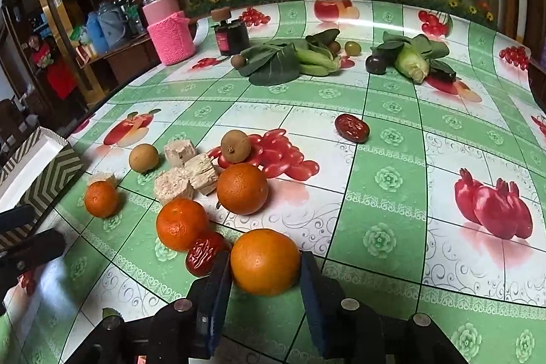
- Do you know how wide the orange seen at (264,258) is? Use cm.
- Maybe 3.3 centimetres.
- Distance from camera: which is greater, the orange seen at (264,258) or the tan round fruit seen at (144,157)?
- The tan round fruit lies farther out.
